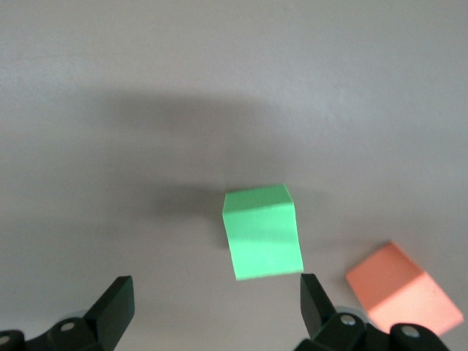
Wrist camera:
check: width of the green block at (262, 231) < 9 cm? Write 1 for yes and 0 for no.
1
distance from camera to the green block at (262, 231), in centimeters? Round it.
Roughly 24 cm
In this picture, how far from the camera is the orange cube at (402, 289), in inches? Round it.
Roughly 10 in
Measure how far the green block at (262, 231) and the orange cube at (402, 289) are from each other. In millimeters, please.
Roughly 132 mm
